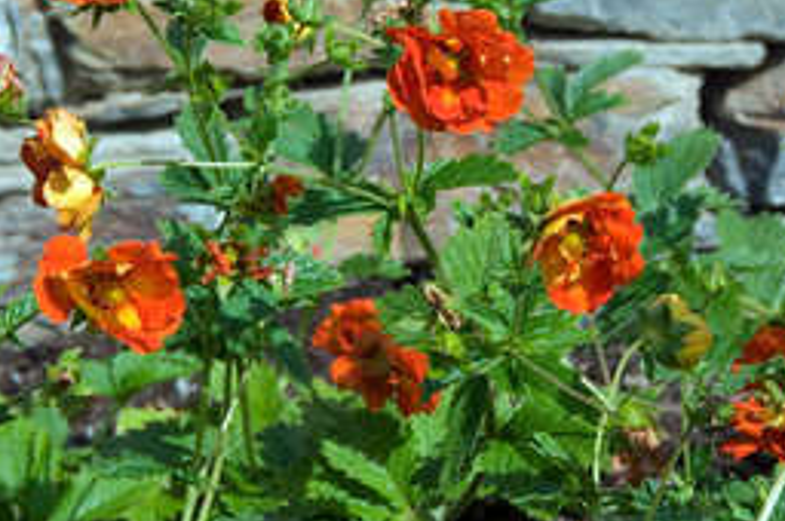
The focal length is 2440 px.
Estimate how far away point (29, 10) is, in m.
1.062
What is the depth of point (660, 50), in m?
1.103
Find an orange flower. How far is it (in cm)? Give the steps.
Pixel: (458, 72)
Opposite edges: (390, 75), (532, 68)
Size in pixels = √((532 - 390)² + (75 - 68)²) = 142 px
Actual size ≈ 4.0 cm
Distance from the camera = focal length × actual size / size in pixels = 2440 × 4.0 / 142 = 68.7 cm
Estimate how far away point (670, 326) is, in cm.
68.0
